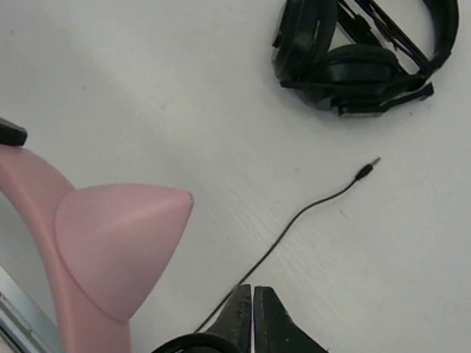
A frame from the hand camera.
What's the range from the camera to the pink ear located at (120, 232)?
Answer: 0.164 m
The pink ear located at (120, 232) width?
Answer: 0.043 m
